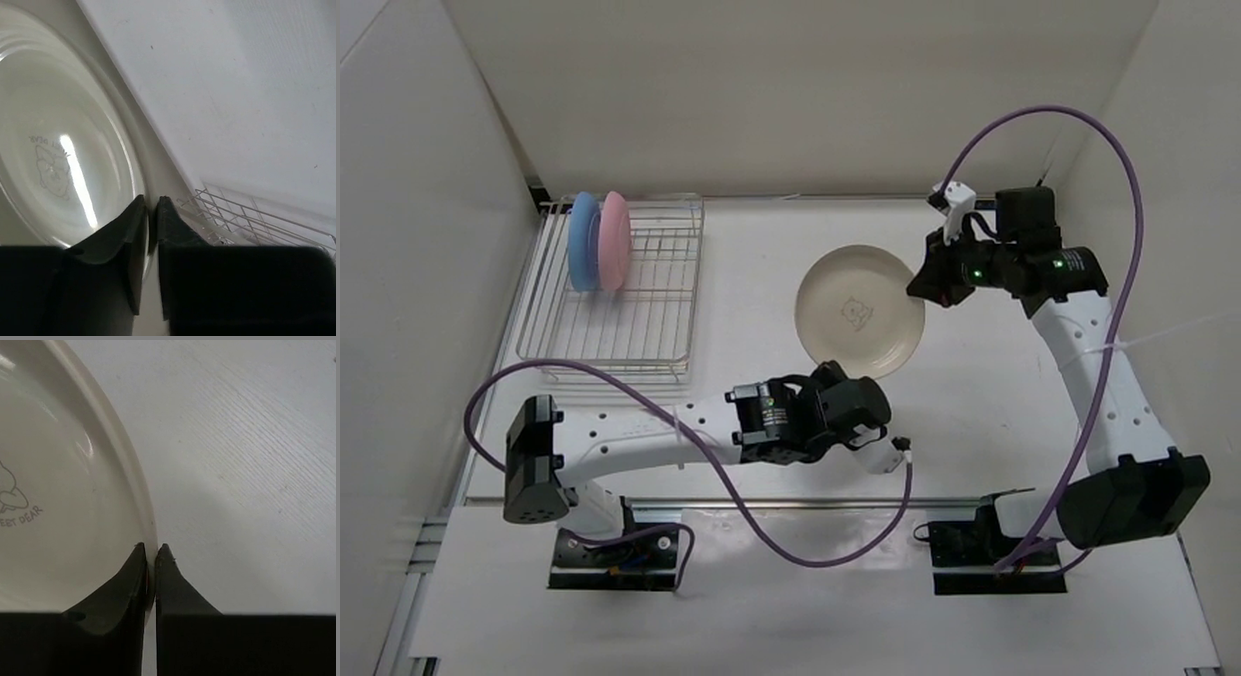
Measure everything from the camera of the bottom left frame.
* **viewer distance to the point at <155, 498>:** 42.5cm
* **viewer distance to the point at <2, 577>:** 21.0cm
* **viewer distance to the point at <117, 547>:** 17.7cm
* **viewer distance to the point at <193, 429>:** 42.0cm
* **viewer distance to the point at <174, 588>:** 9.5cm
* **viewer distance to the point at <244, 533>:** 40.0cm
